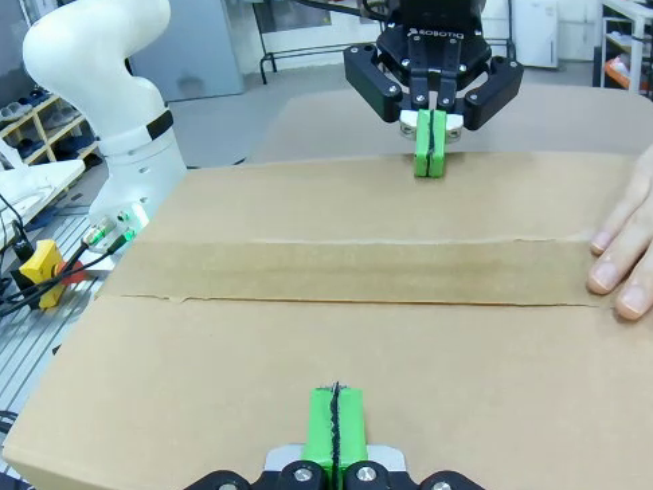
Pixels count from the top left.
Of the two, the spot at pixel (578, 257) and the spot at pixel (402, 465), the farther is the spot at pixel (578, 257).
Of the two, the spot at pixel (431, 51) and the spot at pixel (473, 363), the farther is the spot at pixel (431, 51).
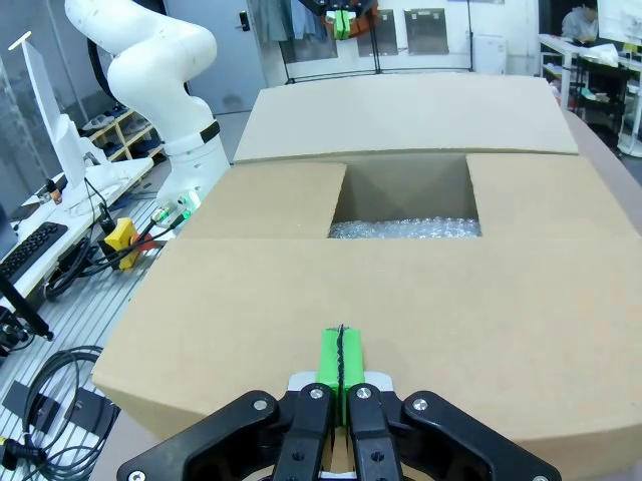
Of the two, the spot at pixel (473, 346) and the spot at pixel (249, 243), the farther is the spot at pixel (249, 243).
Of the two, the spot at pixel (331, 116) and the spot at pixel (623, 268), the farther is the spot at pixel (331, 116).
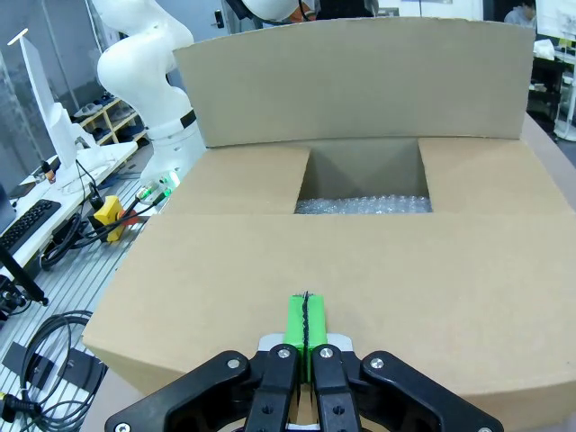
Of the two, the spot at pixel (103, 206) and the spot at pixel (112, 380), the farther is the spot at pixel (103, 206).
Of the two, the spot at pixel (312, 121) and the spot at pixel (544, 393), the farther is the spot at pixel (312, 121).
